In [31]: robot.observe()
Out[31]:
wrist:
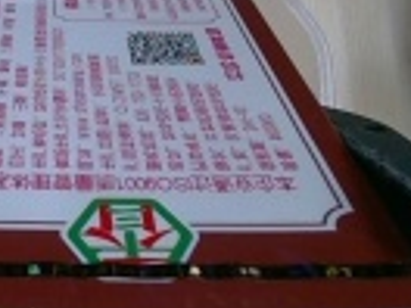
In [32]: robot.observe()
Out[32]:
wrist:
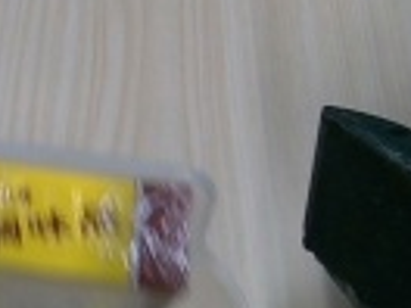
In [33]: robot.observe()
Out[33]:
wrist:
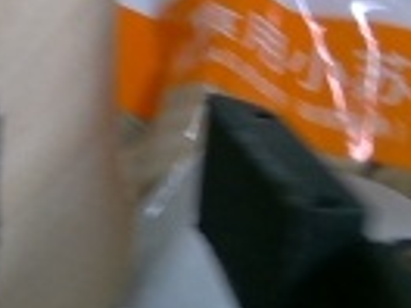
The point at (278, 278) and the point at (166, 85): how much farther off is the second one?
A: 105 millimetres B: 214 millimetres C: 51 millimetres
A: 105 millimetres
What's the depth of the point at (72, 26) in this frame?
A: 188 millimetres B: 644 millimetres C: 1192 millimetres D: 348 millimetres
A: 188 millimetres
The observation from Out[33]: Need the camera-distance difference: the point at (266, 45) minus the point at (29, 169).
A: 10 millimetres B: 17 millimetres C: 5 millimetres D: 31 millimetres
D: 31 millimetres
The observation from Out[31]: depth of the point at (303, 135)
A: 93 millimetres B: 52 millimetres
A: 93 millimetres
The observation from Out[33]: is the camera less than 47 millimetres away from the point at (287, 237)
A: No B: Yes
A: No
